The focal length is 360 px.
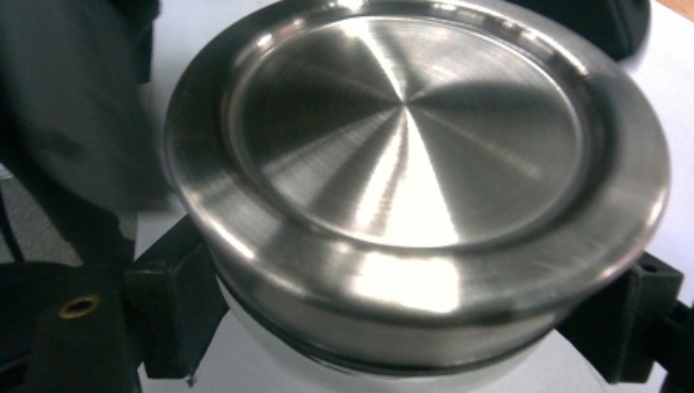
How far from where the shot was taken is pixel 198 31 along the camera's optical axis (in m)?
0.334

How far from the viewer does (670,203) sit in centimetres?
21.3

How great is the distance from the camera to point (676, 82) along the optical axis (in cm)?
28.4

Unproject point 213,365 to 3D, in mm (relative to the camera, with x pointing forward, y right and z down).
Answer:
(161, -60, 77)

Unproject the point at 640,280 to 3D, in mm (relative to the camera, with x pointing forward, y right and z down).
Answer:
(66, 55, 16)

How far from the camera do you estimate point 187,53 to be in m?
0.314

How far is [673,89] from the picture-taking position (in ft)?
0.916

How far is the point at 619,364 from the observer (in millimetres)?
74

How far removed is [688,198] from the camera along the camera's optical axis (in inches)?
8.45

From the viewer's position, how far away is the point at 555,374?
0.157 m
